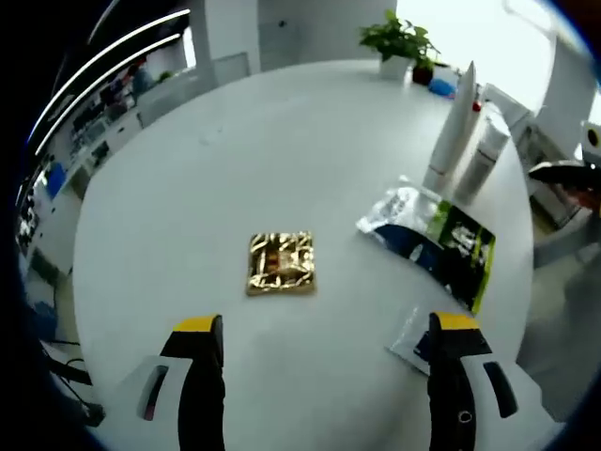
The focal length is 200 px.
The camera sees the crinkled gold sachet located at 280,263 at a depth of eighteen centimetres.
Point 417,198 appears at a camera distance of twenty-two centimetres.
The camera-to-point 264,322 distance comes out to fifteen centimetres.
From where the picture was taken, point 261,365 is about thirteen centimetres away.
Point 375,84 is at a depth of fifty-five centimetres.
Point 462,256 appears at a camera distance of seventeen centimetres.
